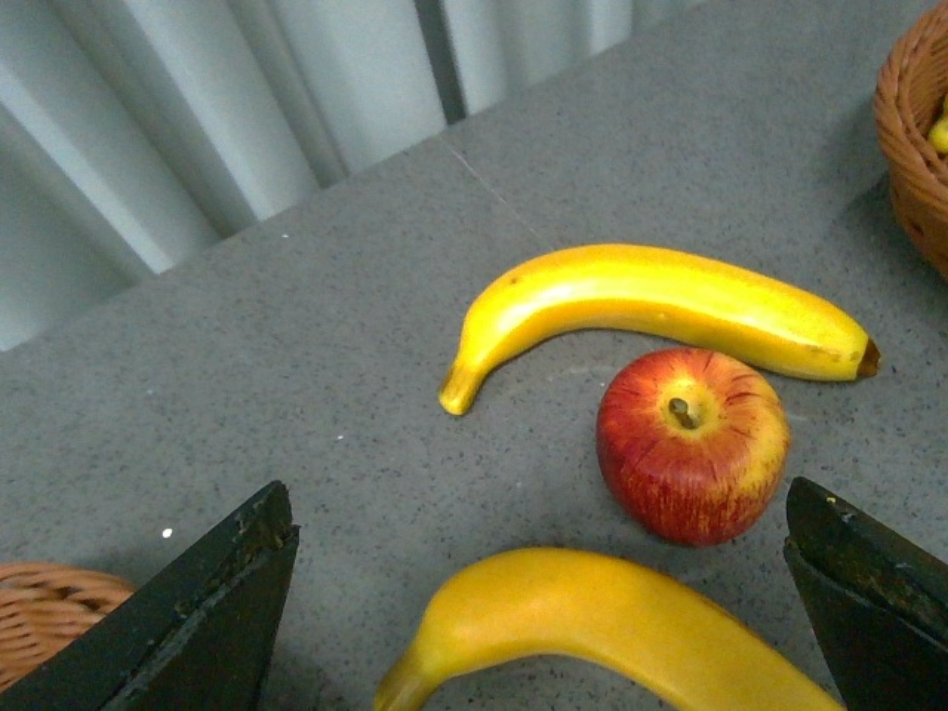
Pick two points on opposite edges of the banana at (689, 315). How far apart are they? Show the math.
True size ≈ 16.5 cm
Opposite edges: (461, 335), (829, 303)
Size in the image = √((829 - 461)² + (335 - 303)²) = 369 px
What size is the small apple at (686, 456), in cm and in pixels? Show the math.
True size ≈ 7.3 cm
Opposite edges: (665, 538), (714, 351)
Size in the image = √((714 - 665)² + (538 - 351)²) = 193 px
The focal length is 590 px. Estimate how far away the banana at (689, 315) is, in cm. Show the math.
Distance = focal length · true size / size in the image = 590 · 16.5 / 369 = 26.4 cm
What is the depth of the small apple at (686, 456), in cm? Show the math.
Distance = focal length · true size / size in the image = 590 · 7.3 / 193 = 22.3 cm
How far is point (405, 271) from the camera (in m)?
0.36
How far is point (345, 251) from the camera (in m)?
0.39
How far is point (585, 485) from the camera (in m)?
0.26
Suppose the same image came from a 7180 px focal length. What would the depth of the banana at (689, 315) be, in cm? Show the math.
Distance = focal length · true size / size in the image = 7180 · 16.5 / 369 = 321.1 cm
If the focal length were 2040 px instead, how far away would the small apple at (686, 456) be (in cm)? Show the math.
Distance = focal length · true size / size in the image = 2040 · 7.3 / 193 = 77.2 cm
